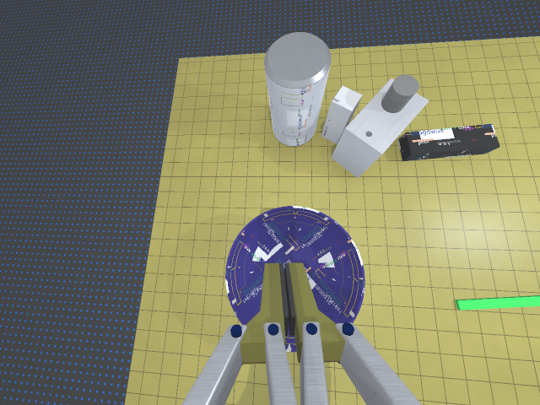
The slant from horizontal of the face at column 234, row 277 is 65 degrees.
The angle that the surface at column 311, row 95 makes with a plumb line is 0 degrees.
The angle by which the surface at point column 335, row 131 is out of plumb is 0 degrees.
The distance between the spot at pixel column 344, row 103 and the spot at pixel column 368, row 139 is 2 inches.
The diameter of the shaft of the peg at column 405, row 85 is 1 inch.
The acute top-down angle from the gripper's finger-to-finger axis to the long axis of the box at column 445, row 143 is 3 degrees.
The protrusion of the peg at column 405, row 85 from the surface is 1 inch.
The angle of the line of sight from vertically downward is 13 degrees.
